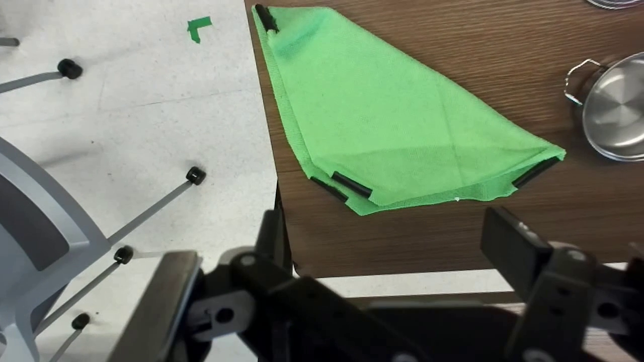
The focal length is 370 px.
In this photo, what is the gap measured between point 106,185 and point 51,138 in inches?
9.44

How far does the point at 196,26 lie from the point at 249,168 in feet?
1.444

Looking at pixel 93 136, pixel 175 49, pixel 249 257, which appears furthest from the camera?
pixel 93 136

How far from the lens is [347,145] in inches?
15.88

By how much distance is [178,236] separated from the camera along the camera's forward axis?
128.0cm

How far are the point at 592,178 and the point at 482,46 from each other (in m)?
0.179

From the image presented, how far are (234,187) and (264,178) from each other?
0.109m

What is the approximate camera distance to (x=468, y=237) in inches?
16.42

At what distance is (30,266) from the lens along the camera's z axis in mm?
748

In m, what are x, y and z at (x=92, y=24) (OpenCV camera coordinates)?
(-0.691, -0.474, 1.115)

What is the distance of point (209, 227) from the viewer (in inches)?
49.16

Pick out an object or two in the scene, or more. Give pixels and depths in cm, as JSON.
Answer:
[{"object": "chair", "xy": [46, 242], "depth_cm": 79.2}, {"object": "cloth", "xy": [382, 115], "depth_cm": 38.8}]

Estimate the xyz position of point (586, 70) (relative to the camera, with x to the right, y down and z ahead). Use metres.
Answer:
(0.254, -0.107, 0.354)

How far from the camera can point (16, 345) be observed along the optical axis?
1.999 ft

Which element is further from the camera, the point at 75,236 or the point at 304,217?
the point at 75,236

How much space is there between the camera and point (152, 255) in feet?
4.330

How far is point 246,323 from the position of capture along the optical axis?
0.106 metres

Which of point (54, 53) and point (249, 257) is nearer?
point (249, 257)
